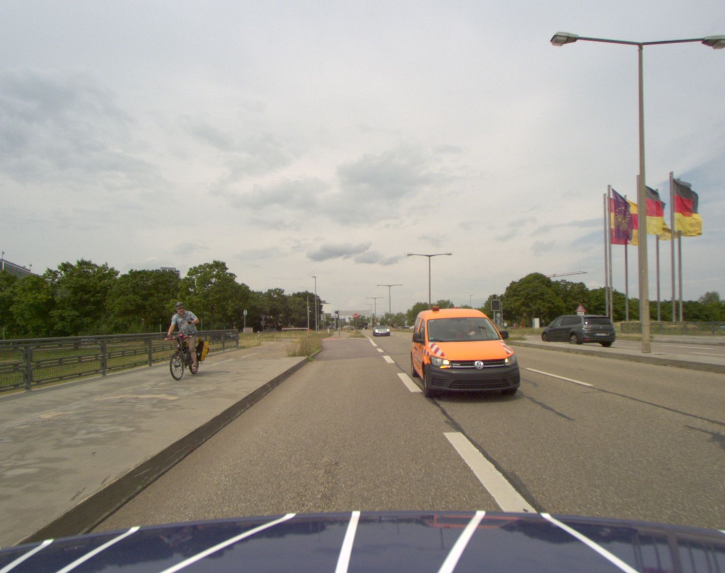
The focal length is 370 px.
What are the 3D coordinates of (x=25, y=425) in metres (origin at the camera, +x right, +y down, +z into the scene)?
(-5.12, 2.11, 5.31)

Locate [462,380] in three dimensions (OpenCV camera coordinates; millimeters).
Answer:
(2146, 2038, 7746)

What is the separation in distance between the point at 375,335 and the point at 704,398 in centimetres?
3830

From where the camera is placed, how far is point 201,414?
19.7 ft

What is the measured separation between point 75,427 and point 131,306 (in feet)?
161

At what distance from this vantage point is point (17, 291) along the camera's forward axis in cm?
4870

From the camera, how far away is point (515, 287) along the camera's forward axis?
258 feet

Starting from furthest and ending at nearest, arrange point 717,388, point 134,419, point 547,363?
point 547,363, point 717,388, point 134,419

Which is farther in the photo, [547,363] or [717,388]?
[547,363]

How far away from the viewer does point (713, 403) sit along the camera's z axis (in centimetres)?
690

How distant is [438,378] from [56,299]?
58173 millimetres

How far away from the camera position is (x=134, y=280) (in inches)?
1972

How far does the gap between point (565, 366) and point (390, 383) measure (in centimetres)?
673

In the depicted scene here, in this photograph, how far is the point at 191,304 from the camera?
144ft

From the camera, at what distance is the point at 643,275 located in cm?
1202

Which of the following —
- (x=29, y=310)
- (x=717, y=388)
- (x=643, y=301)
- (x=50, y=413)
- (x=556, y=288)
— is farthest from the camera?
(x=556, y=288)

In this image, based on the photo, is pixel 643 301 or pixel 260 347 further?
pixel 260 347

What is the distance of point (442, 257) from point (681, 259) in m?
31.0

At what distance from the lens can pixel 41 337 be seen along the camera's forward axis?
243 feet

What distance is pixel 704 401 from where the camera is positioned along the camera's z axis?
7.09m

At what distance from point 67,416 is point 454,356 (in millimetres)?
7382

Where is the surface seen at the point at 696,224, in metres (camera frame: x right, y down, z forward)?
(42.51, -7.65, 48.71)

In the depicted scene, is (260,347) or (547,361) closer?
(547,361)
